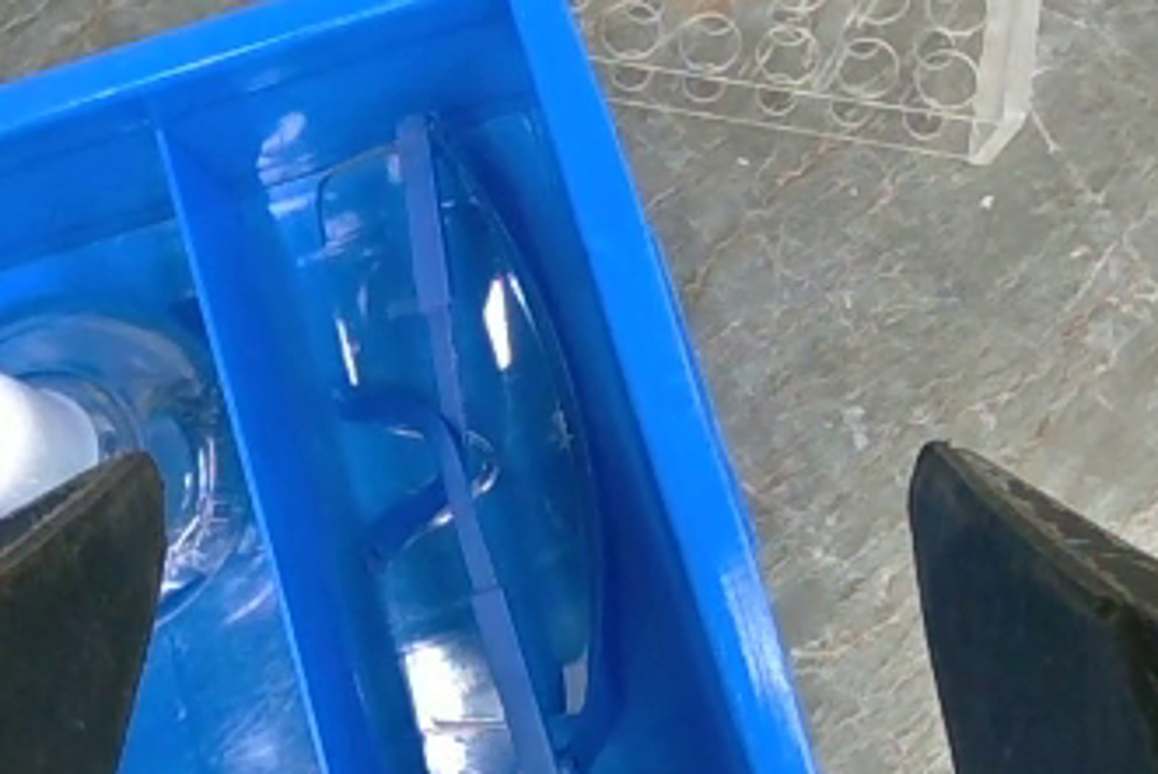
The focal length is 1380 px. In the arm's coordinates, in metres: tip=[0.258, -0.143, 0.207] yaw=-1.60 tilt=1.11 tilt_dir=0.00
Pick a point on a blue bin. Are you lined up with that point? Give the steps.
Blue bin: at (680, 415)
Going straight down, the gripper lands at: (590, 568)
Error right in the image: about 0.019 m
Error up in the image: about 0.026 m
Image right, in the arm's axes = (cos(yaw), sin(yaw)) = (cos(-1.60), sin(-1.60)) = (-0.029, -1.000)
Image up, in the arm's axes = (-sin(yaw), cos(yaw)) = (1.000, -0.029)
Move = error right * image right + error up * image up = 0.019 * (-0.029, -1.000) + 0.026 * (1.000, -0.029) = (0.025, -0.020) m
Goal = tip + move = (0.258, -0.143) + (0.025, -0.020) = (0.283, -0.163) m
Length of the move = sqrt(0.025^2 + (-0.020)^2) = 0.032 m
Lined up (within 0.02 m)? 0.032 >= 0.02, so no
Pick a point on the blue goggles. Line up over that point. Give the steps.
Blue goggles: at (463, 387)
Going straight down, the gripper lands at: (590, 568)
Error right in the image: about -0.029 m
Error up in the image: about 0.042 m
Image right, in the arm's axes = (cos(yaw), sin(yaw)) = (cos(-1.60), sin(-1.60)) = (-0.029, -1.000)
Image up, in the arm's axes = (-sin(yaw), cos(yaw)) = (1.000, -0.029)
Move = error right * image right + error up * image up = -0.029 * (-0.029, -1.000) + 0.042 * (1.000, -0.029) = (0.043, 0.028) m
Goal = tip + move = (0.258, -0.143) + (0.043, 0.028) = (0.301, -0.115) m
Length of the move = sqrt(0.043^2 + 0.028^2) = 0.051 m
Lined up already (within 0.02 m)? 0.051 >= 0.02, so no
